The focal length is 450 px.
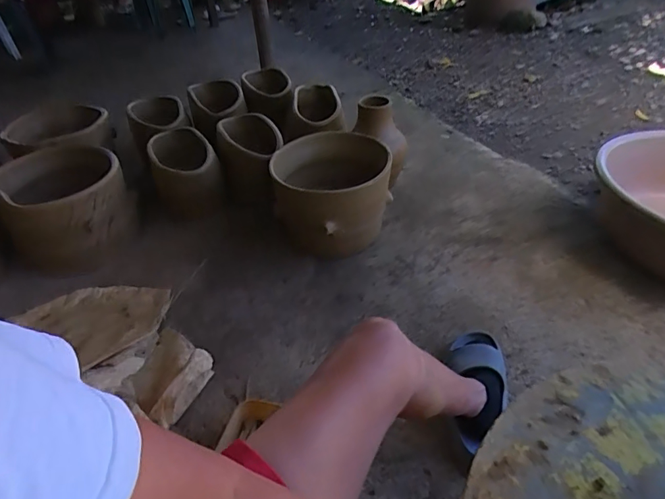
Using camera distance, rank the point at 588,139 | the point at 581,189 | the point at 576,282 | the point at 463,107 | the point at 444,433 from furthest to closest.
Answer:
1. the point at 463,107
2. the point at 588,139
3. the point at 581,189
4. the point at 576,282
5. the point at 444,433

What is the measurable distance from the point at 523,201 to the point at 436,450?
85.2 cm

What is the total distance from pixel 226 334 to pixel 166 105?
1017 mm

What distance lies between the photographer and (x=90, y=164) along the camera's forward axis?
4.210ft

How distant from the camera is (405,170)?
1.60m

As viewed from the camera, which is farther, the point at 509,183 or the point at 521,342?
the point at 509,183

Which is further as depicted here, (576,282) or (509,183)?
(509,183)

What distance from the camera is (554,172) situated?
1564 millimetres

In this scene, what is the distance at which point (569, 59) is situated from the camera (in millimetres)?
2359

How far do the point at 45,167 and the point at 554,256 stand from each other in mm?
1383

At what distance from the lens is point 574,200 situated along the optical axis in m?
1.41

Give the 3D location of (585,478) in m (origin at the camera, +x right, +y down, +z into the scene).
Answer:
(0.237, 0.216, 0.428)

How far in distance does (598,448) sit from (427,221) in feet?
3.04

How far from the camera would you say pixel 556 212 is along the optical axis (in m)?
1.33

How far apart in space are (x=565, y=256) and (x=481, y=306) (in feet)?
1.02

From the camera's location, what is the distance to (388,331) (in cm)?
52.3

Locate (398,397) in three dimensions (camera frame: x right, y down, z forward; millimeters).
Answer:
(74, 166, 512)

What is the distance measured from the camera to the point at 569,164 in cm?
160.3

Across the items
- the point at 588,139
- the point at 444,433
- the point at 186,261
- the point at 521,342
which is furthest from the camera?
the point at 588,139

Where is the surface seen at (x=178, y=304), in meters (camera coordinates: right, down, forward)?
(-0.379, 0.136, 1.121)

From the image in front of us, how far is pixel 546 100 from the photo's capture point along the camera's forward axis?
6.798 ft

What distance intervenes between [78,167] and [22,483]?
50.96 inches

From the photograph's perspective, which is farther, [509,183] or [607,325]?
[509,183]
